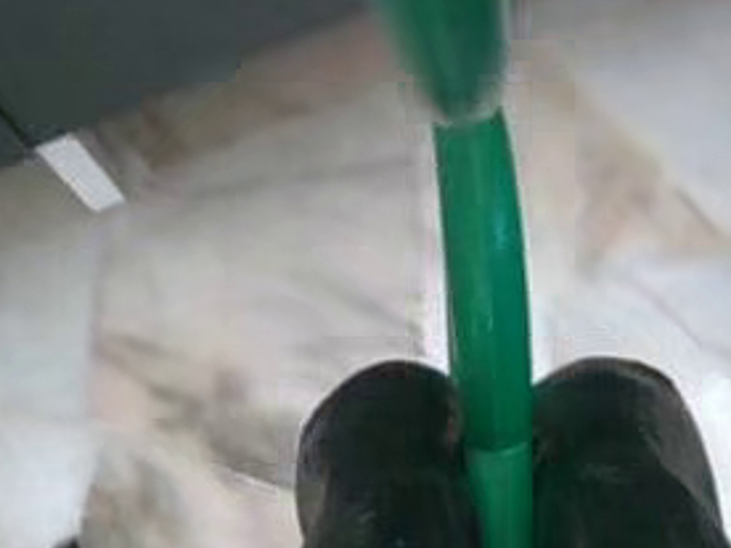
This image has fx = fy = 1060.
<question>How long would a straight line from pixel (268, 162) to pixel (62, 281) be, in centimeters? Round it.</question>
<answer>22 centimeters</answer>
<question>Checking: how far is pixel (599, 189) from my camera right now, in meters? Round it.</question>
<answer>0.91 meters</answer>
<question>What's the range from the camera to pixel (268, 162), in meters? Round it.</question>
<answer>1.01 meters</answer>
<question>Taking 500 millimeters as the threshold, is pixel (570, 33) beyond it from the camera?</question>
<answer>yes</answer>
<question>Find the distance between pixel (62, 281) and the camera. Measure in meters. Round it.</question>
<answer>1.01 meters</answer>
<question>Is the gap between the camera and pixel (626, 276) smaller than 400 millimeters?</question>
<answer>no</answer>
